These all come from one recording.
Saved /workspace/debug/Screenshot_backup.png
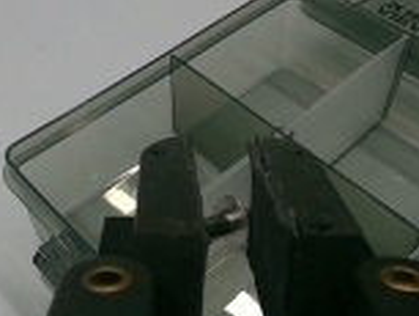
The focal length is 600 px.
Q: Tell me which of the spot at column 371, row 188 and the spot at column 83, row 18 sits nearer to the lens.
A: The spot at column 371, row 188
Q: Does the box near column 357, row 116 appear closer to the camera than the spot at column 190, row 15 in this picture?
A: Yes
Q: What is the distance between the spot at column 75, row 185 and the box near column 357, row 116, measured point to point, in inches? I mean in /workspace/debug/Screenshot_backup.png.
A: 3.9 inches
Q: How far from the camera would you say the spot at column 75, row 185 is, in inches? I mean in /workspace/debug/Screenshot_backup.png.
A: 7.5 inches
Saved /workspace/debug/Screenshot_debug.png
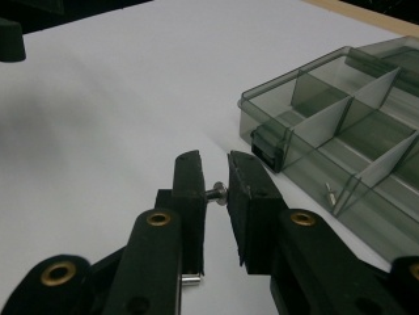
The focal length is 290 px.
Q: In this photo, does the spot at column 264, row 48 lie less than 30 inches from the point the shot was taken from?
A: Yes
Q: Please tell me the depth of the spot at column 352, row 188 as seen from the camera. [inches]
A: 6.5 inches
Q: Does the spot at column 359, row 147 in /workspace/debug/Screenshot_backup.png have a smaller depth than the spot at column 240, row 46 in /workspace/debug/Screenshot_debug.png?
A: Yes
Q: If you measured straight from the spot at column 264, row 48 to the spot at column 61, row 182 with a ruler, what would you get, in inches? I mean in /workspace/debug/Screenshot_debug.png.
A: 10.7 inches
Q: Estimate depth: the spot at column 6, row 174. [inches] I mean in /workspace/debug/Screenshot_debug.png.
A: 8.4 inches
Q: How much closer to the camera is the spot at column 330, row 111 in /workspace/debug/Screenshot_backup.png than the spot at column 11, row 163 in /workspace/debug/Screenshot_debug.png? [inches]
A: 1.3 inches
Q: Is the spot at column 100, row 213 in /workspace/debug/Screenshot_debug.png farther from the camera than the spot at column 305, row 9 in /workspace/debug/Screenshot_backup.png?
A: No
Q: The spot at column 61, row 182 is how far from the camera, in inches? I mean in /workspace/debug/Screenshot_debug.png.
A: 8.2 inches
